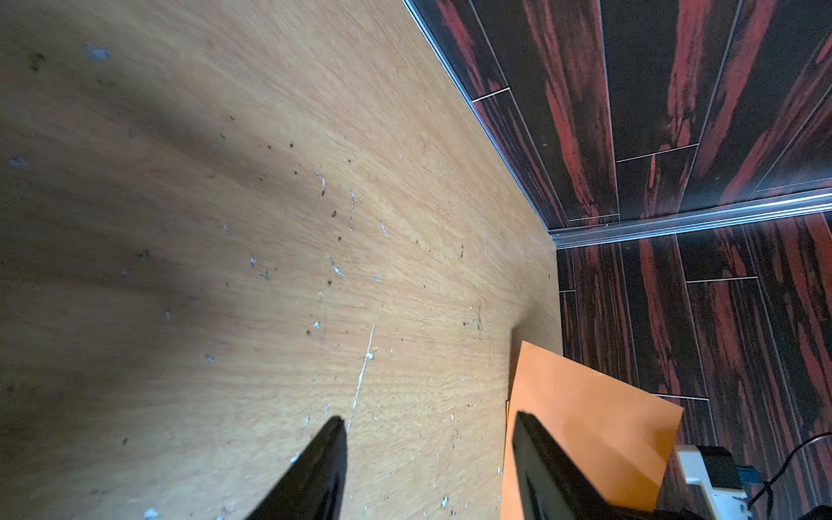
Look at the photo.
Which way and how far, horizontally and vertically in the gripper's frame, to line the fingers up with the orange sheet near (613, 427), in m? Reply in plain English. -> In gripper coordinates, pointing the fingers straight at the orange sheet near (613, 427) calls for a shift of 0.196 meters to the right and 0.193 meters down.
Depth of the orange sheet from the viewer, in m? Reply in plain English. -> The orange sheet has a depth from the camera of 0.306 meters.
